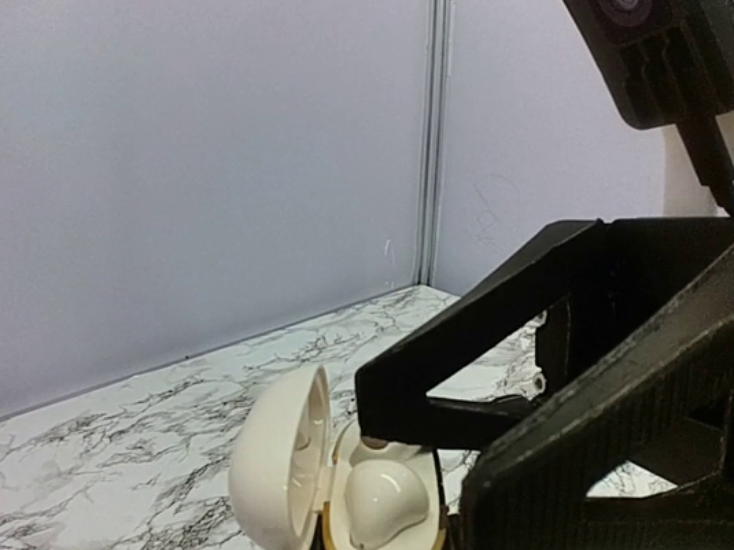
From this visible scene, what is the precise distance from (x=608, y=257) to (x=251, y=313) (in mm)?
671

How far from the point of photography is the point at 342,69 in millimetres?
741

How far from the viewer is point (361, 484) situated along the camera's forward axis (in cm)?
7.8

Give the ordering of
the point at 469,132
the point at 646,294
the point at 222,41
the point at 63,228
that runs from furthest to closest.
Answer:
1. the point at 469,132
2. the point at 222,41
3. the point at 63,228
4. the point at 646,294

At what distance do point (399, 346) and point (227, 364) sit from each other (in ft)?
1.888

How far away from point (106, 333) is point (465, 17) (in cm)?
86.0

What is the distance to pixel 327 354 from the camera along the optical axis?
0.659m

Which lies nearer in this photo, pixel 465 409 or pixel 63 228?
pixel 465 409

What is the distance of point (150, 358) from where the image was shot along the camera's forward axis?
2.016ft

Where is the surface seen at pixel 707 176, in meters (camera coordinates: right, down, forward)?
(0.083, -0.025, 0.091)

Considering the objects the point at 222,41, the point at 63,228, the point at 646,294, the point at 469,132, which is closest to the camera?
the point at 646,294

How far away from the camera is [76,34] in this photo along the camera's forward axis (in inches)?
17.31

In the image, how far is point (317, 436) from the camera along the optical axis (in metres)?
0.095

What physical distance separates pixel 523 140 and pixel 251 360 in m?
0.608

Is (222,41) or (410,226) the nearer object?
(222,41)

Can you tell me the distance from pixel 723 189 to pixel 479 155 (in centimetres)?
83.2

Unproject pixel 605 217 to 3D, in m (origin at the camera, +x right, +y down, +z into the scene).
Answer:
(0.407, -0.102, 0.716)

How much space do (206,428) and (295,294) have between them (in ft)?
1.118

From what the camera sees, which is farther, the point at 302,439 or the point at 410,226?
the point at 410,226

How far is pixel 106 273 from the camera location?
547mm

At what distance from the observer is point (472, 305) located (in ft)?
0.321

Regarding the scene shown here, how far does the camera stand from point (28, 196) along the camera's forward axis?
0.452m

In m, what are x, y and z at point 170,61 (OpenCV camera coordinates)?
(-0.263, -0.287, 0.538)
